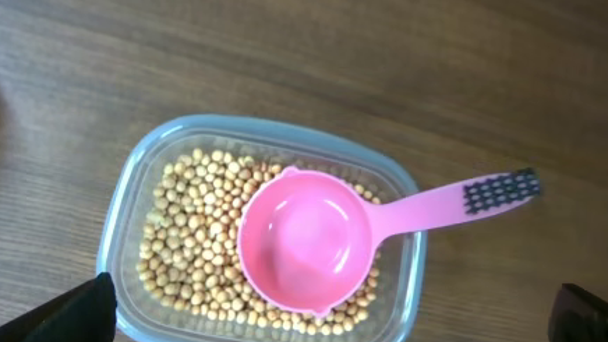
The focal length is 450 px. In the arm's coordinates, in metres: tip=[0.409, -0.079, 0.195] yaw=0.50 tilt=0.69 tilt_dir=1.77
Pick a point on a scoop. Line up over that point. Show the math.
Scoop: pixel (313, 229)
Where the gripper would land: (263, 266)
Gap right in the image ≈ 0.029 m
Gap up in the image ≈ 0.021 m
Image right, in the arm's axes = (cos(yaw), sin(yaw)) = (cos(0.50), sin(0.50)) = (0.878, 0.479)
Image up, in the arm's axes = (-sin(yaw), cos(yaw)) = (-0.479, 0.878)
Move = gap right × image right + gap up × image up = 0.029 × (0.878, 0.479) + 0.021 × (-0.479, 0.878) = (0.015, 0.032) m
Target = tip + move = (0.409, -0.079) + (0.015, 0.032) = (0.424, -0.047) m
Length of the move = √(0.015² + 0.032²) = 0.035 m
Lined up before moving (within 0.02 m)? 0.035 ≥ 0.02, so no
